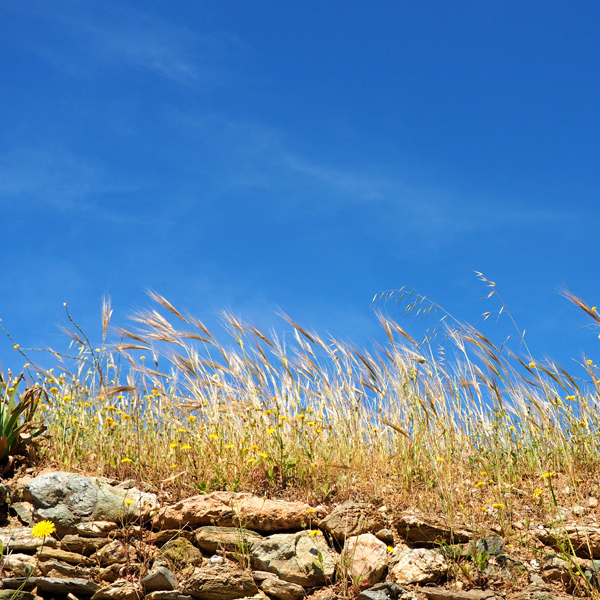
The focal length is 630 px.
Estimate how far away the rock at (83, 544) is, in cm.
397.5
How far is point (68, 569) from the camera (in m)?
3.701
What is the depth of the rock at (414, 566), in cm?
378.1
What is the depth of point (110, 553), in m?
3.898
